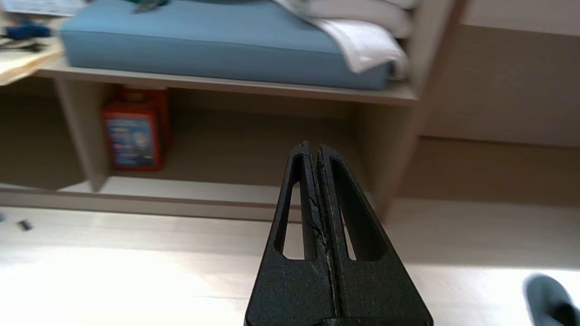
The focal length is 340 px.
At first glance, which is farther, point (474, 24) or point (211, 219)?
point (211, 219)

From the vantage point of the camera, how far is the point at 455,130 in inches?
56.10

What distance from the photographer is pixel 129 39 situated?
696 millimetres

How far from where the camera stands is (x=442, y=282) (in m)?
0.89

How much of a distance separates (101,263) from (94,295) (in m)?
0.09

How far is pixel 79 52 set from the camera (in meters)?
0.71

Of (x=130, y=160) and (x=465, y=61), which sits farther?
(x=465, y=61)

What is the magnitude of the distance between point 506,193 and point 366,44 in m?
0.85

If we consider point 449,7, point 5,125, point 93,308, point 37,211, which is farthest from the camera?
point 5,125

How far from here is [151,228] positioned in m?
0.94

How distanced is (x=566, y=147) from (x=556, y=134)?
97mm

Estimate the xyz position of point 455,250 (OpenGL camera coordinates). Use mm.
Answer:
(479, -254, -980)

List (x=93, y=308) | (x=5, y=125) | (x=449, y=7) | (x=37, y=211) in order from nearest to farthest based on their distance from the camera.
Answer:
1. (x=449, y=7)
2. (x=93, y=308)
3. (x=37, y=211)
4. (x=5, y=125)

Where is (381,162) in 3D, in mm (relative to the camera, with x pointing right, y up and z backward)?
(259, 3, -966)

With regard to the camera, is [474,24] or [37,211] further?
[37,211]

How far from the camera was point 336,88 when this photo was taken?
771mm

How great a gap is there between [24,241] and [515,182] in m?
1.57

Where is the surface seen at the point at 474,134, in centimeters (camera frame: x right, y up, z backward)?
(78.4, 12.2, -143.8)

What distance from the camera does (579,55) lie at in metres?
1.24

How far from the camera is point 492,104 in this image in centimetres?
135.6

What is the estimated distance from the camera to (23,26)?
2.639 ft

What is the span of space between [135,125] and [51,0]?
426 mm

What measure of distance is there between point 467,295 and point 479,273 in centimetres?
9.2
